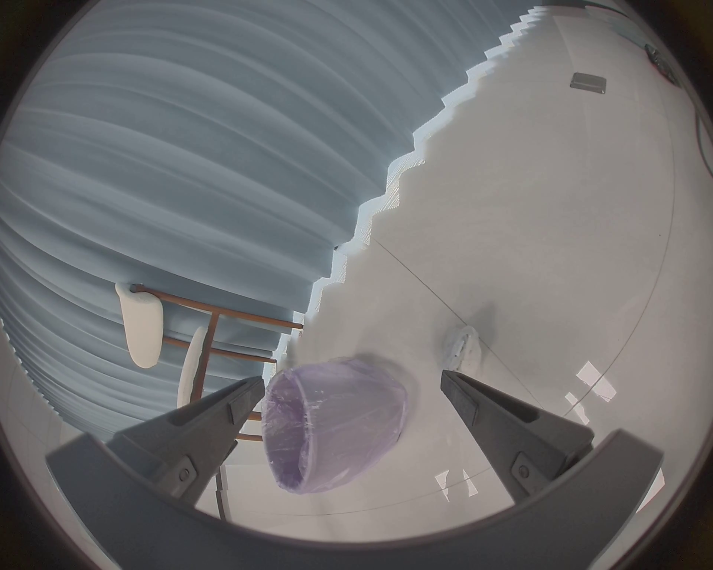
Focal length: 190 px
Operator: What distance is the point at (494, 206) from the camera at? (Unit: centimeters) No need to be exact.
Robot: 34 centimeters
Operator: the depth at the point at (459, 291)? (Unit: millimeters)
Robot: 363 millimeters
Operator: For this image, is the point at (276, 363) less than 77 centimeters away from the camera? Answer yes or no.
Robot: no
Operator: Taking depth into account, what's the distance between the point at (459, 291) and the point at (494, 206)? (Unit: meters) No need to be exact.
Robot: 0.20 meters
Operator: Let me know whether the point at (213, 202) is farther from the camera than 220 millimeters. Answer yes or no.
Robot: yes
